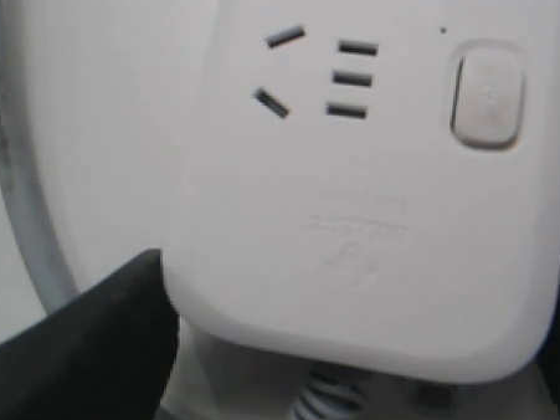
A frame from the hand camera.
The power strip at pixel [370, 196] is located 31 millimeters from the end effector's fingertips.
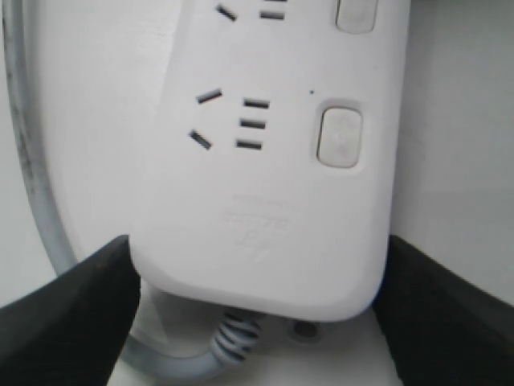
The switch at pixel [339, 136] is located 50 millimeters from the end effector's fingertips.
